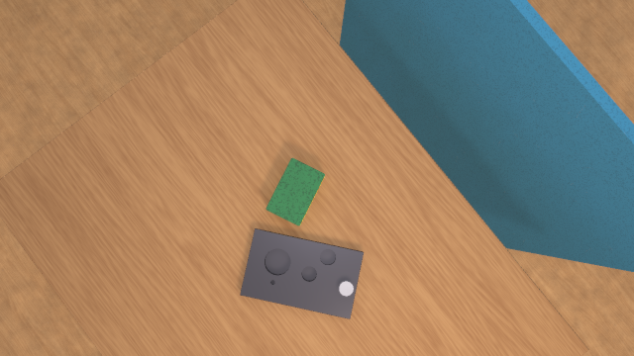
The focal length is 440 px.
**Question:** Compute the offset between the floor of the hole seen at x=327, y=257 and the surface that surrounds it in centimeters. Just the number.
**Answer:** 1.1

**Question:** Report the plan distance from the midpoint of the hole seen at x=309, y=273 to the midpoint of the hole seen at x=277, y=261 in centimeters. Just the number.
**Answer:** 5.8

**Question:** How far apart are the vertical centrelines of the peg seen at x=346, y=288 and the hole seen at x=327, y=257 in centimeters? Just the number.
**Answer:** 6.0

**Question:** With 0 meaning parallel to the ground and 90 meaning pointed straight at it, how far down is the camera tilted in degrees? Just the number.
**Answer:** 85

